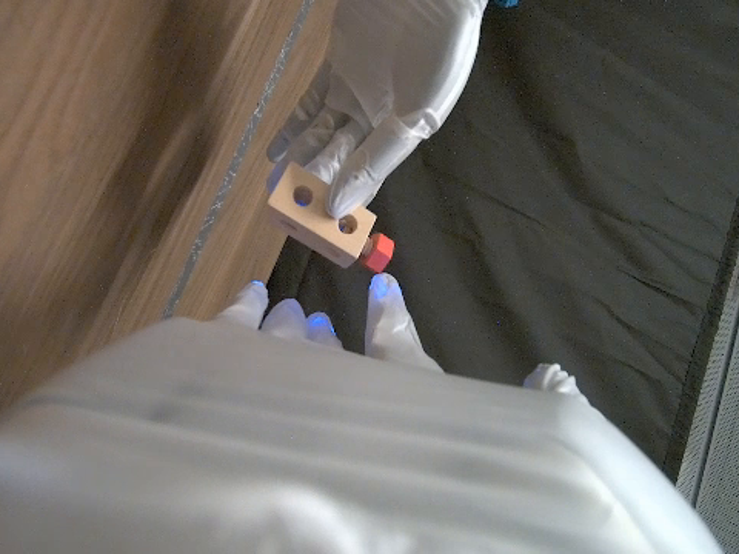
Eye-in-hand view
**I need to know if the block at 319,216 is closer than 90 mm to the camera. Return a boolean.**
false

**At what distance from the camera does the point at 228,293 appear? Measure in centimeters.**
47.0

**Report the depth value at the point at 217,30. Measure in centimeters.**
27.9

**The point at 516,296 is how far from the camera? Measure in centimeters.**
64.1

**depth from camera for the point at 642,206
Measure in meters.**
0.677

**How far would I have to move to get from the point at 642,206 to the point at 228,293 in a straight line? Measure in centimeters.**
77.8

